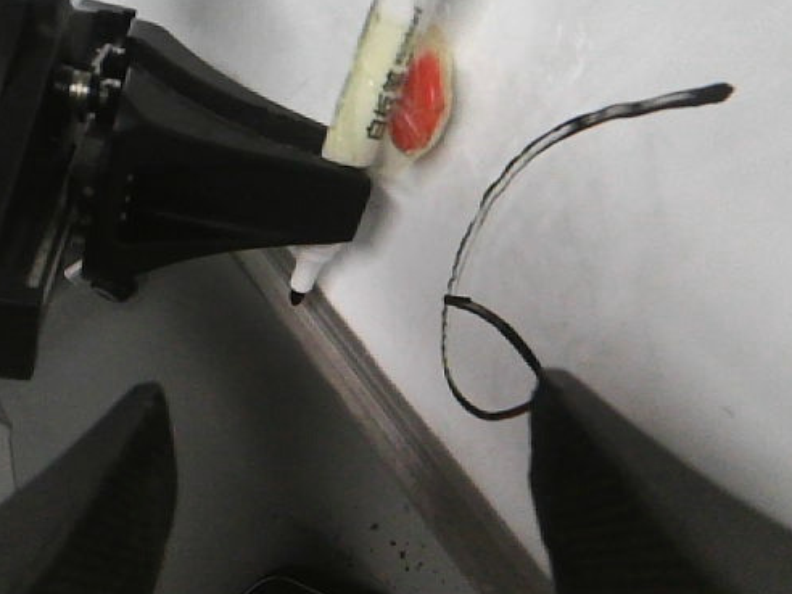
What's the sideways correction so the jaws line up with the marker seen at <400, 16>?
right: 1.4 cm
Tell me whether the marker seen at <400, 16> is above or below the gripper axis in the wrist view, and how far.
up: 4.9 cm
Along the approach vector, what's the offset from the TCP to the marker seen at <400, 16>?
11.4 cm
